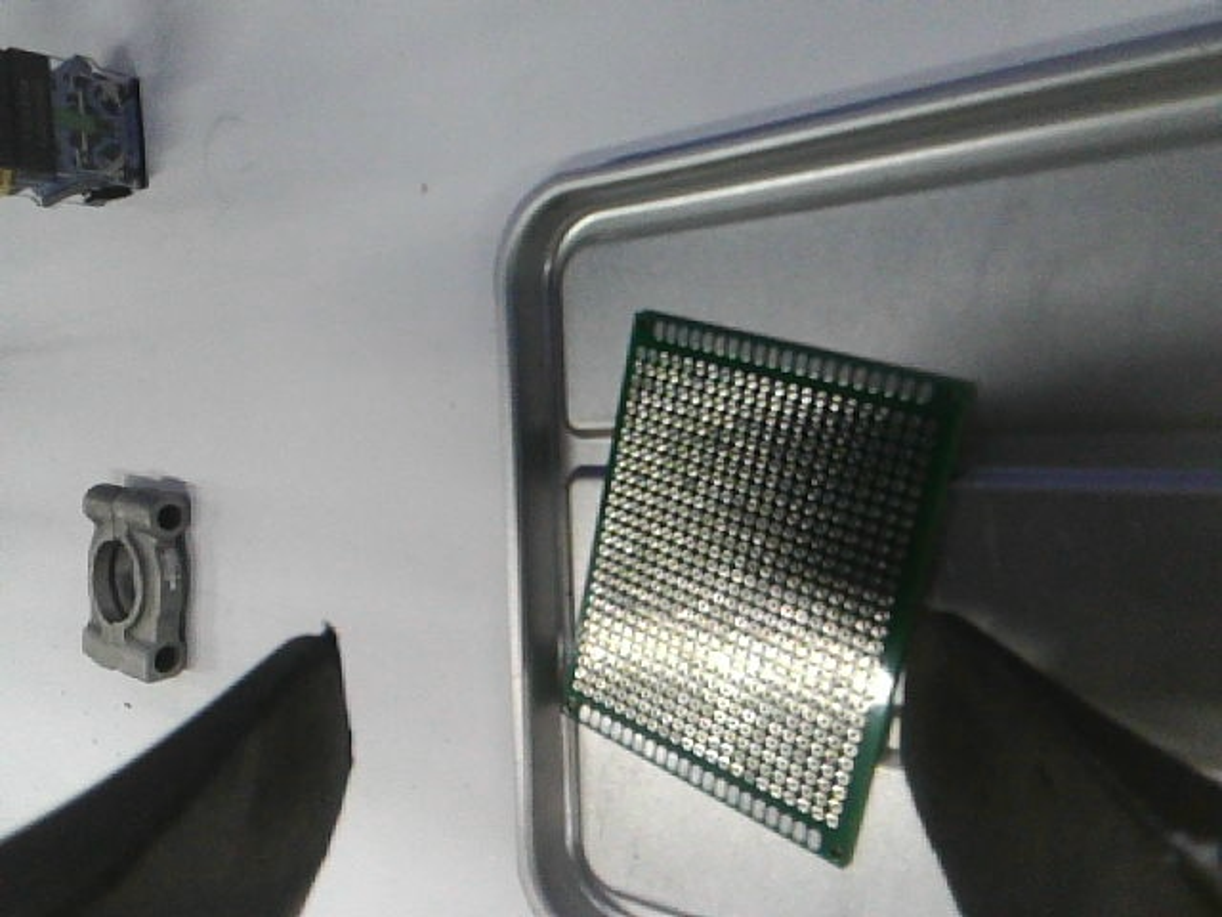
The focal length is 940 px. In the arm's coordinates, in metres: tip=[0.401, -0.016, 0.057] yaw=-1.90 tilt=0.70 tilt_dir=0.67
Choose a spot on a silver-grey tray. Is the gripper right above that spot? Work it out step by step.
Silver-grey tray: pixel (1007, 230)
Spot straight below the gripper: (792, 627)
Offset right in the picture ≈ 0.035 m
Offset up in the picture ≈ 0.059 m
Picture right, in the arm's axes = (cos(yaw), sin(yaw)) = (cos(-1.90), sin(-1.90)) = (-0.323, -0.946)
Picture up, in the arm's axes = (-sin(yaw), cos(yaw)) = (0.946, -0.323)
Move = offset right * picture right + offset up * picture up = 0.035 * (-0.323, -0.946) + 0.059 * (0.946, -0.323) = (0.045, -0.052) m
Target = tip + move = (0.401, -0.016) + (0.045, -0.052) = (0.446, -0.068) m
Length of the move = sqrt(0.045^2 + (-0.052)^2) = 0.069 m
Lined up (within 0.02 m)? 0.069 >= 0.02, so no
